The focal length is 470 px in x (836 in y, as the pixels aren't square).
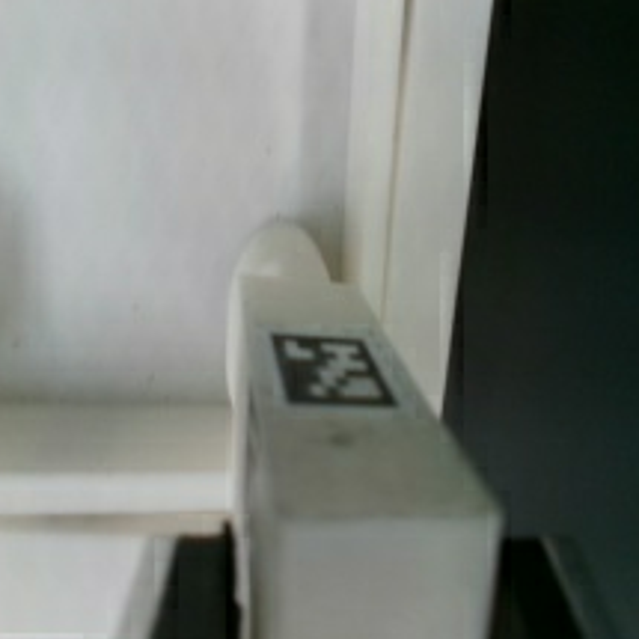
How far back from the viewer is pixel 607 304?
0.178 meters

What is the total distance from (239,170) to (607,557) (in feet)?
0.588

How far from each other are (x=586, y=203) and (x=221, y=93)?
0.130 meters

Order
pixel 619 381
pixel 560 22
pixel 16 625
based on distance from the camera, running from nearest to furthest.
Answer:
pixel 16 625 < pixel 560 22 < pixel 619 381

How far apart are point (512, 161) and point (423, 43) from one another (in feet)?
0.187

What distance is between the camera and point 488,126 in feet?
0.515

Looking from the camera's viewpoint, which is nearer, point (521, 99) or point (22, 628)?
point (22, 628)

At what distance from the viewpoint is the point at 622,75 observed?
0.162m

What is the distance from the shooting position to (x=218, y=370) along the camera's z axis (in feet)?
0.499

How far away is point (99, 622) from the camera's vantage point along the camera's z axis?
0.132 metres

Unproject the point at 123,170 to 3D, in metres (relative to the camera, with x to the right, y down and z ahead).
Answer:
(-0.057, -0.024, 0.138)

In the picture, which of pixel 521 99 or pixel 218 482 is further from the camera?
pixel 521 99

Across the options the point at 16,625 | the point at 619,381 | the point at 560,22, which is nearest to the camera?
the point at 16,625

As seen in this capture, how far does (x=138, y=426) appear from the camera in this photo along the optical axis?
0.463ft

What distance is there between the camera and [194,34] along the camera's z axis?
0.135m

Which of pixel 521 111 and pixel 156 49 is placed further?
pixel 521 111

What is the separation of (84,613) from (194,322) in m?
0.055

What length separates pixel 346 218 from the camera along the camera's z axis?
0.149 m

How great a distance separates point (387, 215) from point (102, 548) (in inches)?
3.65

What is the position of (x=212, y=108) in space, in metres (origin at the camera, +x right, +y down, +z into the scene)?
(-0.032, -0.035, 0.139)

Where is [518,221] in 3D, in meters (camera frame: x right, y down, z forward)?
(0.070, -0.019, 0.165)

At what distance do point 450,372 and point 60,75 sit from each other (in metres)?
0.135

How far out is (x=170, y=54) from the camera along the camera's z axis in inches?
5.31
